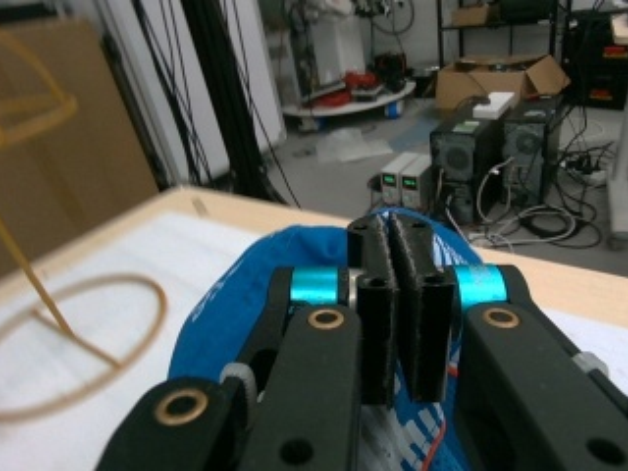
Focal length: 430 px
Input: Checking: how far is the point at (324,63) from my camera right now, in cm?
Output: That's 298.3 cm.
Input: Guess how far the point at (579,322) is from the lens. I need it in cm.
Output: 28.1 cm from the camera.
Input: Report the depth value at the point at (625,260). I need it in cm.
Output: 125.8 cm from the camera.
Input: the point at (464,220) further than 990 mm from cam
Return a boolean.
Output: true
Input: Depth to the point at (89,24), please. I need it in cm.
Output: 167.1 cm or so.
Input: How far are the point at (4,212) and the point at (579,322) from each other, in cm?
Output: My estimate is 185.5 cm.
